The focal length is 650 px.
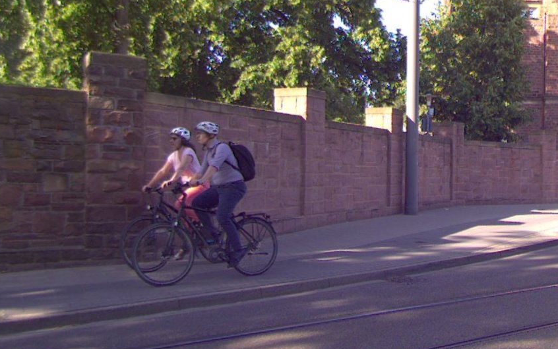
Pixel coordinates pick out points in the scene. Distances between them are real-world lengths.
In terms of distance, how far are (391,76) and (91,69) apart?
2651 centimetres

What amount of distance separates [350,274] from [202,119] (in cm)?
361

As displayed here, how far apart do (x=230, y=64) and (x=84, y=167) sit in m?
28.0

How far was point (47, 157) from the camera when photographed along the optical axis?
30.7 feet

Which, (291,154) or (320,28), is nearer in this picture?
(291,154)

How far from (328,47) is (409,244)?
2398 centimetres

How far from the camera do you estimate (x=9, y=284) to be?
8145 millimetres

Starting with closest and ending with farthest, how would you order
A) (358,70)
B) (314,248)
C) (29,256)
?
(29,256), (314,248), (358,70)

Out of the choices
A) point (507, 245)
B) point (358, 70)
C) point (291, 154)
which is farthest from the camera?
point (358, 70)

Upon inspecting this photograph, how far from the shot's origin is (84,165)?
9.43m

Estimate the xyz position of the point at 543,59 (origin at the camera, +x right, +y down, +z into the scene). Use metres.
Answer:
(17.41, -7.35, 40.62)

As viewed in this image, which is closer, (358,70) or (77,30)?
(77,30)

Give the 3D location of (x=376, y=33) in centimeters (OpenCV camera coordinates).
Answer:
(486, -669, 3176)

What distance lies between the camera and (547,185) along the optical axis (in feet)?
75.3

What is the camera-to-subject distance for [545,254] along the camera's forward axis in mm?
10446

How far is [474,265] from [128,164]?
5.17 metres

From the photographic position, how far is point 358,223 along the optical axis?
13.3 metres

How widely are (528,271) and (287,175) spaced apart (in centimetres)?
535

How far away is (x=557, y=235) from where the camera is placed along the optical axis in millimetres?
12752

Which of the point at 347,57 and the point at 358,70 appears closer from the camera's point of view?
the point at 347,57

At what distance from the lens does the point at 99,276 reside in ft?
27.5

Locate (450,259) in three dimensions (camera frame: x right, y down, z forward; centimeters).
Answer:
(271, 131, 1004)

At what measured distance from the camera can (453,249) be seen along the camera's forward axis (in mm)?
10302
